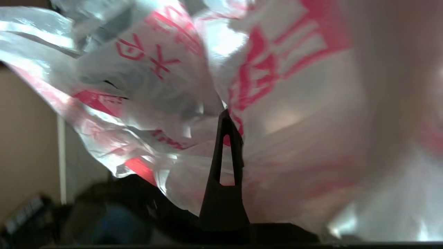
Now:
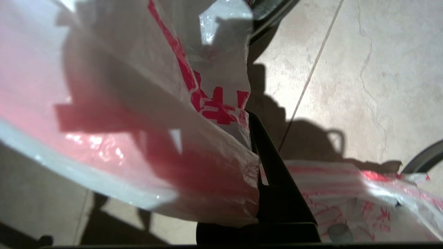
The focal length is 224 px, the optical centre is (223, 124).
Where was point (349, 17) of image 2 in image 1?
out of view
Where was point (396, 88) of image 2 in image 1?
out of view
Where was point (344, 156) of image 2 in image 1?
out of view
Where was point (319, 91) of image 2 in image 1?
out of view
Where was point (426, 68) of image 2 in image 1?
out of view
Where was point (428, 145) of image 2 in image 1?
out of view
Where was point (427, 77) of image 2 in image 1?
out of view
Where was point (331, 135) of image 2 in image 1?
out of view
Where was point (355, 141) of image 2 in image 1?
out of view
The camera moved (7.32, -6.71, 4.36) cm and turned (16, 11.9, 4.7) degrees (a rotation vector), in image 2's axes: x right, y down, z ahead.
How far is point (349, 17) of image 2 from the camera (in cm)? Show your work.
Same point in image 1: out of view, so can't triangulate
Depth ≈ 32.2 cm
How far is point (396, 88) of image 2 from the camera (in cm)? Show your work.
Same point in image 1: out of view, so can't triangulate
Depth ≈ 32.4 cm
